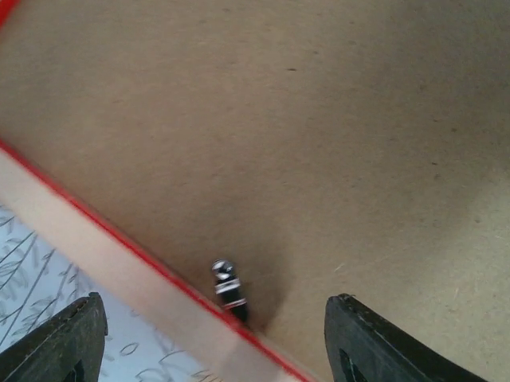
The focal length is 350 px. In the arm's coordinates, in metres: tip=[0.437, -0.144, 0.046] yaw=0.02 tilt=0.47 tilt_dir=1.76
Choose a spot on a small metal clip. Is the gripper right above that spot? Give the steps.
Small metal clip: pixel (229, 289)
Where the gripper would land: (219, 291)
Offset right in the picture ≈ 0.003 m
Offset up in the picture ≈ 0.001 m
Picture right, in the arm's axes = (cos(yaw), sin(yaw)) = (cos(0.02), sin(0.02)) = (1.000, 0.020)
Picture up, in the arm's axes = (-sin(yaw), cos(yaw)) = (-0.020, 1.000)
Move = offset right × picture right + offset up × picture up = 0.003 × (1.000, 0.020) + 0.001 × (-0.020, 1.000) = (0.003, 0.001) m
New position = tip + move = (0.437, -0.144) + (0.003, 0.001) = (0.440, -0.143) m
Length of the move = √(0.003² + 0.001²) = 0.003 m
Lined up (within 0.02 m)? 0.003 < 0.02, so yes
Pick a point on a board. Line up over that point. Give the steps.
Board: pixel (315, 126)
Where the gripper would land: (219, 291)
Offset right in the picture ≈ 0.033 m
Offset up in the picture ≈ 0.056 m
Picture right, in the arm's axes = (cos(yaw), sin(yaw)) = (cos(0.02), sin(0.02)) = (1.000, 0.020)
Picture up, in the arm's axes = (-sin(yaw), cos(yaw)) = (-0.020, 1.000)
Move = offset right × picture right + offset up × picture up = 0.033 × (1.000, 0.020) + 0.056 × (-0.020, 1.000) = (0.032, 0.057) m
New position = tip + move = (0.437, -0.144) + (0.032, 0.057) = (0.469, -0.087) m
Length of the move = √(0.032² + 0.057²) = 0.065 m
Lined up to begin with (within 0.02 m)? 0.065 ≥ 0.02, so no
